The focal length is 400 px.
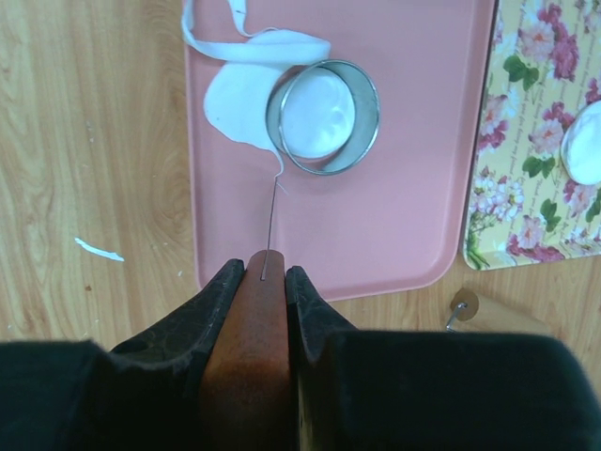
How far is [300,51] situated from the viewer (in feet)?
0.862

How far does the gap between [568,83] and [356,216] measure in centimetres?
22.0

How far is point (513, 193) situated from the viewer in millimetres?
368

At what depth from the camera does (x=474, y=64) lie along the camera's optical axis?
1.030 ft

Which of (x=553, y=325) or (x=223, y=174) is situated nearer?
(x=223, y=174)

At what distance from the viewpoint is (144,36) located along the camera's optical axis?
0.236 m

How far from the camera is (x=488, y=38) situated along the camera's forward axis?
1.026ft

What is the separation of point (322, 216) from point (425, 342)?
0.270m

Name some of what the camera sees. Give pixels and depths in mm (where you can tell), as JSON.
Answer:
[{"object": "floral tray", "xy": [545, 221], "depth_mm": 392}, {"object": "ring cutter", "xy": [373, 113]}]

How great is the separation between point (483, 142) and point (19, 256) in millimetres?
356

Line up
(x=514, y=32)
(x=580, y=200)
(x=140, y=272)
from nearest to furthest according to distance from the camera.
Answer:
(x=140, y=272)
(x=514, y=32)
(x=580, y=200)

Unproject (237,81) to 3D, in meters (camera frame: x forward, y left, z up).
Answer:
(0.257, 0.041, 0.093)

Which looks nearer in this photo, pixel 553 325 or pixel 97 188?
pixel 97 188

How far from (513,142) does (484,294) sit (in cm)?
14.6

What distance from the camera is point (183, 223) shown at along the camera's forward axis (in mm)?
277

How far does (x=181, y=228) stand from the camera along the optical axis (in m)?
0.277

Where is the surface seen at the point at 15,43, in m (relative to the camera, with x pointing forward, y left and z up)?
(0.214, 0.159, 0.101)

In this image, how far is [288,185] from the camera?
0.294m
